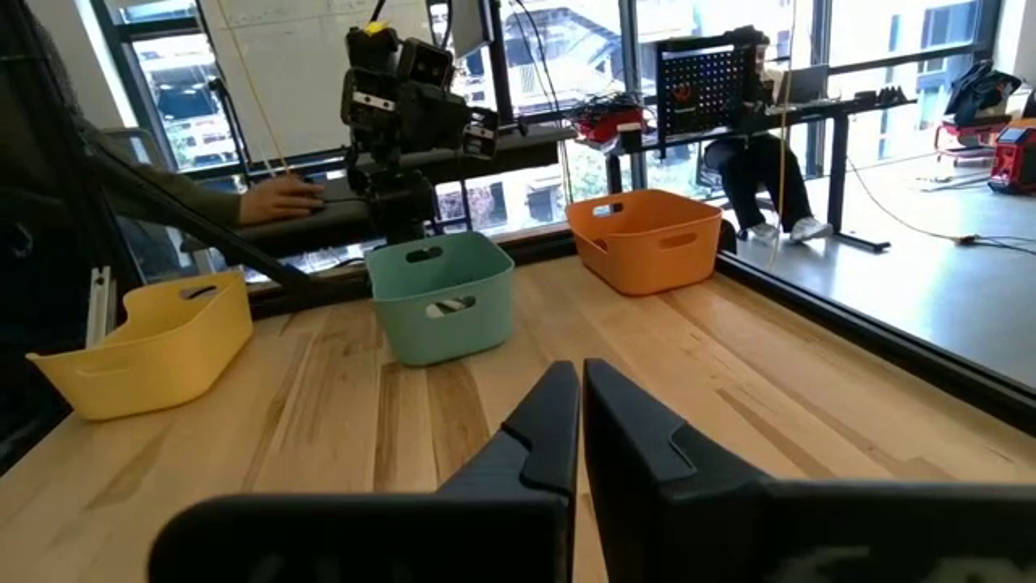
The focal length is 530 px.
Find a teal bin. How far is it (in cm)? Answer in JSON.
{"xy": [441, 276], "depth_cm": 67.7}
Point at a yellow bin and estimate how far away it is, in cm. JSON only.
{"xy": [152, 366], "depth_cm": 47.9}
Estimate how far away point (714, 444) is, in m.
0.068
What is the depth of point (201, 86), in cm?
311.6
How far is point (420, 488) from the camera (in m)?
0.357
